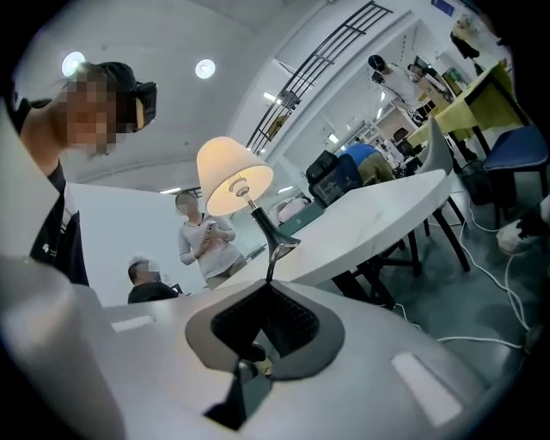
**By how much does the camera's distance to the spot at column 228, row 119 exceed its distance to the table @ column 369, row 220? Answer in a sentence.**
Seen from the camera, the spot at column 228, row 119 lies further off than the table @ column 369, row 220 by about 390.9 centimeters.

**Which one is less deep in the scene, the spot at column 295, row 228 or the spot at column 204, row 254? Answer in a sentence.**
Between the spot at column 295, row 228 and the spot at column 204, row 254, the one more in the foreground is the spot at column 295, row 228.

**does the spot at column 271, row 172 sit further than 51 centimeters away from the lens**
No

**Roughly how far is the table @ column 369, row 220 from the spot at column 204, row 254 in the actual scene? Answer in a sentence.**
From the table @ column 369, row 220 to the spot at column 204, row 254 it is 107.2 centimeters.

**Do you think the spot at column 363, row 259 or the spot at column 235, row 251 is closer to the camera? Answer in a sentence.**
Weighing the spot at column 363, row 259 against the spot at column 235, row 251 for camera distance, the nearer is the spot at column 363, row 259.

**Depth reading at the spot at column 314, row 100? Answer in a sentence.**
The spot at column 314, row 100 lies at roughly 220.7 centimeters from the camera.

